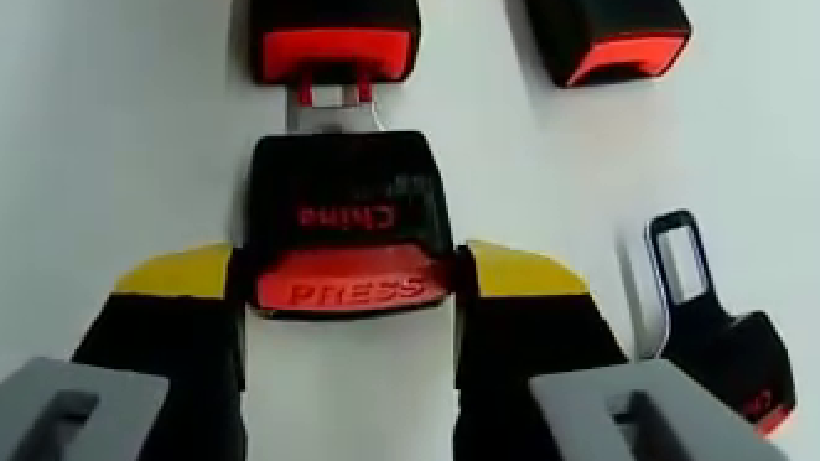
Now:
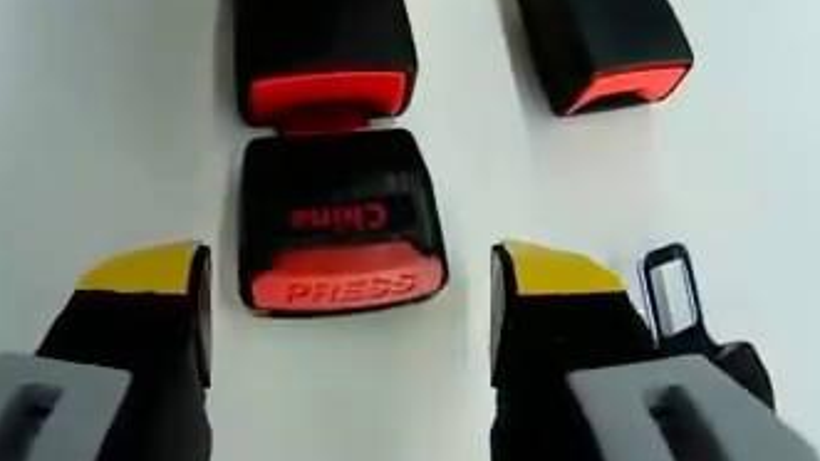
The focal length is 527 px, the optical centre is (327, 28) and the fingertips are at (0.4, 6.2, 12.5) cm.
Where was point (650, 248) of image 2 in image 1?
[656, 214]
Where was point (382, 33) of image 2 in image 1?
out of view
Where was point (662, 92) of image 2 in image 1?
[662, 65]
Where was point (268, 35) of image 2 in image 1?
out of view
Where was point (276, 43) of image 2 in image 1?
[288, 3]
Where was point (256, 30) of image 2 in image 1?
out of view
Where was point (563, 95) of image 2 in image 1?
[563, 65]
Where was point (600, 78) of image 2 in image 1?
[598, 45]
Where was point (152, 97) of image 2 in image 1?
[177, 77]
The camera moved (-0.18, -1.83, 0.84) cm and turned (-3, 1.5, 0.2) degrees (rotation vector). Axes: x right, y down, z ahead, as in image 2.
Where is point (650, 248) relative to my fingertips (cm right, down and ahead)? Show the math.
In image 1: (656, 214)
Lens distortion: too large to triangulate
Depth: about 14.3 cm
Right of the camera: about 11.0 cm
Down from the camera: about 7.5 cm
From the fingertips = (right, down, depth) - fingertips = (11.0, 7.5, 14.3) - (0.4, 6.2, 12.5) = (10.6, 1.3, 1.8) cm
Would closing now pinch that exact spot? no
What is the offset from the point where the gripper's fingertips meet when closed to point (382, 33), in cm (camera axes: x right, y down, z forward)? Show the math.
In image 1: out of view, so can't triangulate
Depth: about 14.9 cm
Right of the camera = (x - centre x) * depth / focal length = (382 - 327) * 14.9 / 527 = 1.6 cm
Down from the camera = (y - centre y) * depth / focal length = (33 - 28) * 14.9 / 527 = 0.1 cm
From the fingertips = (right, down, depth) - fingertips = (1.6, 0.1, 14.9) - (0.4, 6.2, 12.5) = (1.2, -6.1, 2.4) cm
Would closing now pinch that exact spot? no
